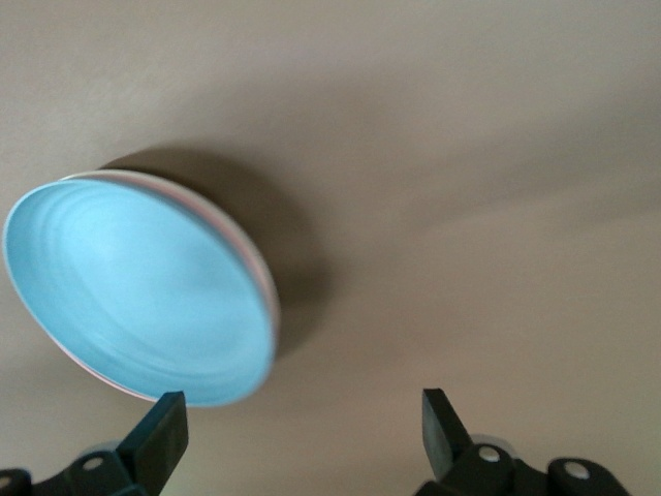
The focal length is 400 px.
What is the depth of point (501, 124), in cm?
22.9
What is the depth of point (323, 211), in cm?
27.0
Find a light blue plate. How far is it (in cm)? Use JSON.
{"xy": [134, 296], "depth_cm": 30.3}
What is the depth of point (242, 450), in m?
0.405
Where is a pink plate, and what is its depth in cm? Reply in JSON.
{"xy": [246, 246], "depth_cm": 25.9}
